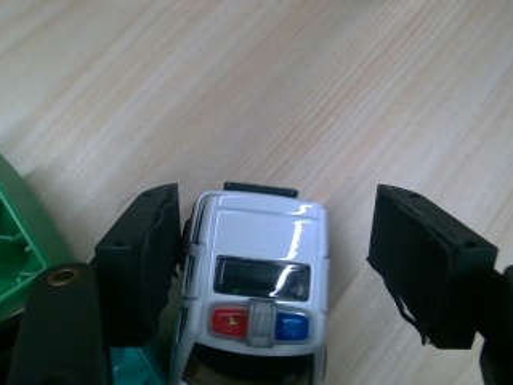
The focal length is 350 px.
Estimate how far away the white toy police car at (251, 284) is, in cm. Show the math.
Real size ~ 3.2 cm
Edge pixels: (183, 282), (325, 287)
Size in pixels = sqrt((325 - 183)**2 + (287 - 282)**2) = 142 px
Depth = focal length * real size / size in pixels = 350 * 3.2 / 142 = 7.9 cm
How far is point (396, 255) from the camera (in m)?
0.083
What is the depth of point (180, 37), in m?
0.132
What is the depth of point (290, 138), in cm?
12.6
